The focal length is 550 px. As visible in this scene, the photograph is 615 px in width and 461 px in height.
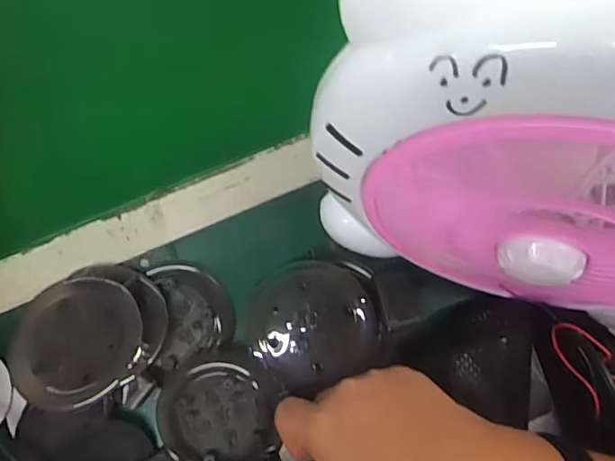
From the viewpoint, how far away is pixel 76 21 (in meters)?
0.502

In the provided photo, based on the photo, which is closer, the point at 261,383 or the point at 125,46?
the point at 261,383

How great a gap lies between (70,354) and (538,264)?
11.58 inches

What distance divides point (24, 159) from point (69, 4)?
147 mm

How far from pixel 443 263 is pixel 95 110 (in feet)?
1.132

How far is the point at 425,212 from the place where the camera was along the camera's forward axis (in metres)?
0.300

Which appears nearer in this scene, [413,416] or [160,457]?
[413,416]

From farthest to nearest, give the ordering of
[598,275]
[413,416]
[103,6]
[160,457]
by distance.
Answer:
[103,6], [160,457], [413,416], [598,275]

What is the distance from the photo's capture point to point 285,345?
1.265ft

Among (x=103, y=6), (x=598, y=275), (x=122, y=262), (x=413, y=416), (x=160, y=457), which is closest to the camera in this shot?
(x=598, y=275)

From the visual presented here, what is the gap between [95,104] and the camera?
1.654ft

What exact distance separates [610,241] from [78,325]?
320 mm

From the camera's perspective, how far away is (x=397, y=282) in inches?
15.84

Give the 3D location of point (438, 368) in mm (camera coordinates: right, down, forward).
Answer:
(83, 87, 348)

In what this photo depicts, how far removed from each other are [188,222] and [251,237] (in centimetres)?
5.1

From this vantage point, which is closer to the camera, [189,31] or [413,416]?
[413,416]

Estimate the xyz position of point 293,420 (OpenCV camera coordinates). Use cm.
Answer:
(-0.8, 11.8, 34.6)

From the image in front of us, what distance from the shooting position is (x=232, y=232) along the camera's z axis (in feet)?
1.387

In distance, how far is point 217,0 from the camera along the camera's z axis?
0.516 m

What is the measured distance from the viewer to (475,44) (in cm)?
19.6

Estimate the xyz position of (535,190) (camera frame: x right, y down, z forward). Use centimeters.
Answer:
(10.6, -1.9, 25.9)

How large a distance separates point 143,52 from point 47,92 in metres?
0.092

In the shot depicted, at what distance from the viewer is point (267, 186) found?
16.97 inches
